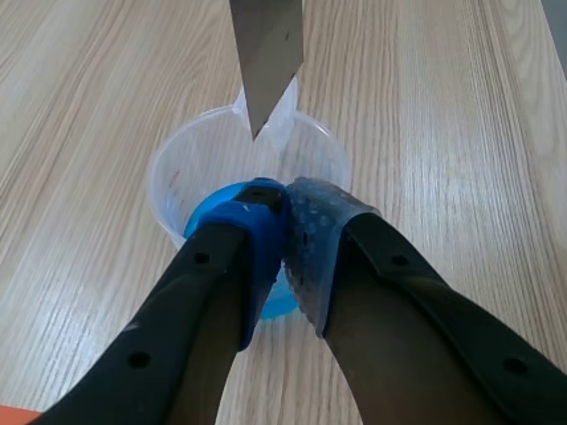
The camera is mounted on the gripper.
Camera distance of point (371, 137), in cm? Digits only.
37.5
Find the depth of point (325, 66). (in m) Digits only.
0.425
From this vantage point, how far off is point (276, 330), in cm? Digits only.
28.6
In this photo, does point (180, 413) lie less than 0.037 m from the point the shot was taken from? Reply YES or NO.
NO
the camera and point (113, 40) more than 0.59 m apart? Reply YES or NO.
NO
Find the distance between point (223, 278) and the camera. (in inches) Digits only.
3.4
